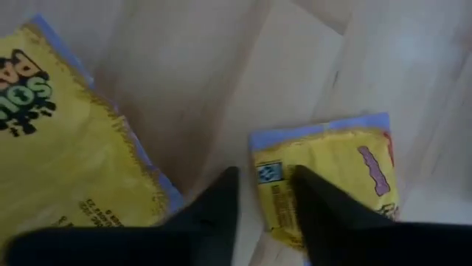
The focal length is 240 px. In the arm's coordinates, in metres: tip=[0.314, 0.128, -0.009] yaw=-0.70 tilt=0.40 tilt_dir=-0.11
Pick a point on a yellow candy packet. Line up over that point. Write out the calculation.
Yellow candy packet: pixel (341, 148)
Where the gripper would land: (261, 175)
Offset right in the image ≈ 0.037 m
Offset up in the image ≈ 0.012 m
Image right, in the arm's axes = (cos(yaw), sin(yaw)) = (cos(-0.70), sin(-0.70)) = (0.765, -0.644)
Image up, in the arm's axes = (-sin(yaw), cos(yaw)) = (0.644, 0.765)
Move = offset right * image right + offset up * image up = 0.037 * (0.765, -0.644) + 0.012 * (0.644, 0.765) = (0.036, -0.015) m
Target = tip + move = (0.314, 0.128) + (0.036, -0.015) = (0.350, 0.113) m
Length of the move = sqrt(0.036^2 + (-0.015)^2) = 0.039 m
Already lined up (within 0.02 m)? 0.039 >= 0.02, so no
